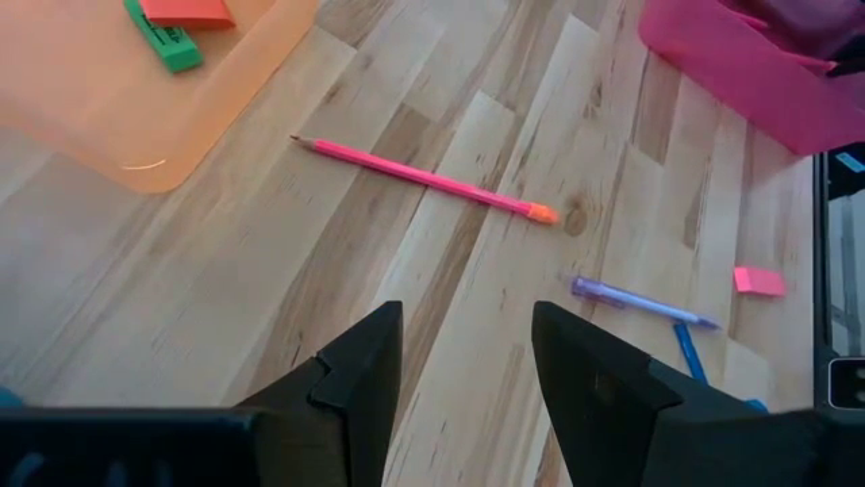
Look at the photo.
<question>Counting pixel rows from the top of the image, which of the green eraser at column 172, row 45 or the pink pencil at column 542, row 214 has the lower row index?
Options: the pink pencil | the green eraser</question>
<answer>the green eraser</answer>
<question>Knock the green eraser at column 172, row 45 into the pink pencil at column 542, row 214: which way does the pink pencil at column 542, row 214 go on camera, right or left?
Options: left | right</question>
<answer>right</answer>
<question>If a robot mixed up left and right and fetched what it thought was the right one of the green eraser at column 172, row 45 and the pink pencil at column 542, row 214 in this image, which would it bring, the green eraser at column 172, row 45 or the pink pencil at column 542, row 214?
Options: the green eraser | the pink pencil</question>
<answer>the green eraser</answer>
